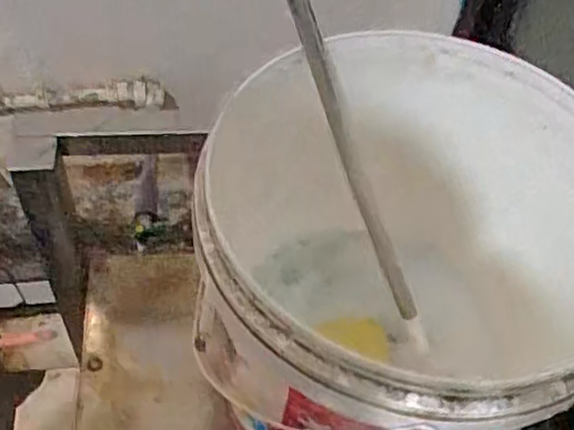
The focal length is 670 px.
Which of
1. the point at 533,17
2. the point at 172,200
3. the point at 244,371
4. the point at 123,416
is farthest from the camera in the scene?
the point at 172,200

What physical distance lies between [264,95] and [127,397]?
0.342 m

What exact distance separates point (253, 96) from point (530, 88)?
0.216 meters

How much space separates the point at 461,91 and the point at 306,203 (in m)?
0.192

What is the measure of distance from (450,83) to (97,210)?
0.864 m

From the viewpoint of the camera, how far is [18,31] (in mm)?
876

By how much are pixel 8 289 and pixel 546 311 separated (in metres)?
1.215

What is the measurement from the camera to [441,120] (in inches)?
22.83

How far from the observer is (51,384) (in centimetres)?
142.4

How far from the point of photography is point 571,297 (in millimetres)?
558

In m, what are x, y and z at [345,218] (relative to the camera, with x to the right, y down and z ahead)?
(0.059, 0.004, 0.684)

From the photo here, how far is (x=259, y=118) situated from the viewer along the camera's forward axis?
1.916 feet

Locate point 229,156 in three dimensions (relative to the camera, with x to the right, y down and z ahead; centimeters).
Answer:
(-5.5, -5.5, 63.0)

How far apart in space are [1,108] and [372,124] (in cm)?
66.4

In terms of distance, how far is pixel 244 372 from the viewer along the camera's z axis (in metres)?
0.513

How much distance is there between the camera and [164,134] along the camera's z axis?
624 mm

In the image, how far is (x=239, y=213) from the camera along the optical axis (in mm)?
686

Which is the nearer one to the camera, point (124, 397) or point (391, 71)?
point (391, 71)

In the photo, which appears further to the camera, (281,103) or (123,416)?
(123,416)

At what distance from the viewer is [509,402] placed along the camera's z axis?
38.4 cm

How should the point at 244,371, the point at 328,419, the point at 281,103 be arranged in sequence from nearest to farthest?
the point at 328,419, the point at 244,371, the point at 281,103

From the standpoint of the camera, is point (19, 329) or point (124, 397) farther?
point (19, 329)

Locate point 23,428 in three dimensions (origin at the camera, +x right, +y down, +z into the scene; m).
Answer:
(-0.522, 0.423, 1.289)
